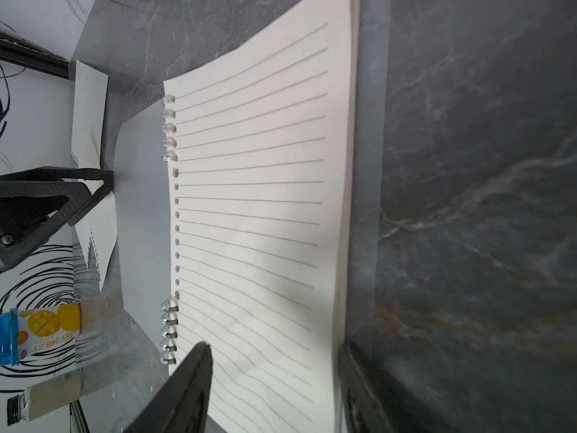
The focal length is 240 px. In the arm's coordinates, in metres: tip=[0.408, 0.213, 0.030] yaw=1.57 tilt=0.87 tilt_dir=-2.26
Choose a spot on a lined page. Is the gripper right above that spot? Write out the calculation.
Lined page: at (261, 166)
Spot straight below the gripper: (300, 340)
Error right in the picture ≈ -0.019 m
Error up in the picture ≈ 0.074 m
Picture right, in the arm's axes = (cos(yaw), sin(yaw)) = (cos(1.57), sin(1.57)) = (0.001, 1.000)
Picture up, in the arm's axes = (-sin(yaw), cos(yaw)) = (-1.000, 0.001)
Move = error right * picture right + error up * picture up = -0.019 * (0.001, 1.000) + 0.074 * (-1.000, 0.001) = (-0.074, -0.019) m
Goal = tip + move = (0.408, 0.213) + (-0.074, -0.019) = (0.334, 0.194) m
Length of the move = sqrt((-0.074)^2 + (-0.019)^2) = 0.076 m
Lined up (within 0.02 m)? 0.076 >= 0.02, so no
